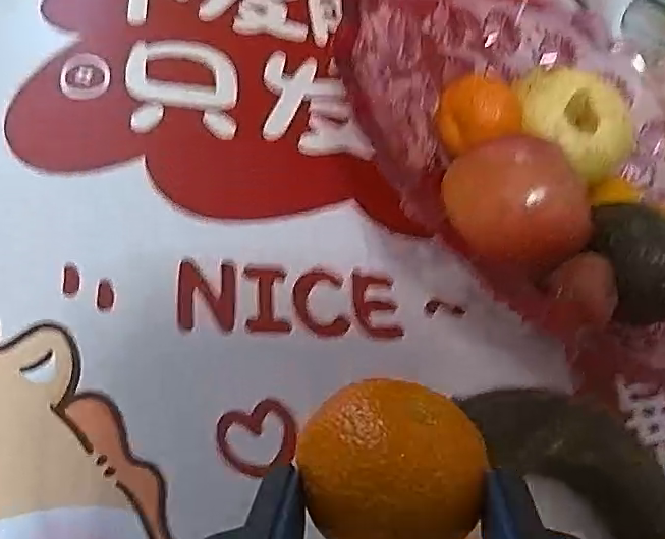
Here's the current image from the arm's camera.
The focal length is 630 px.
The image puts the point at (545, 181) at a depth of 24.9 cm.
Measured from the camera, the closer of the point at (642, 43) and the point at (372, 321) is the point at (372, 321).
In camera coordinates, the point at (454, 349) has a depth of 25.9 cm.
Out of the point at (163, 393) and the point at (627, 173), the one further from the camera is the point at (627, 173).
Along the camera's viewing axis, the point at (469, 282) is 28.3 cm out.
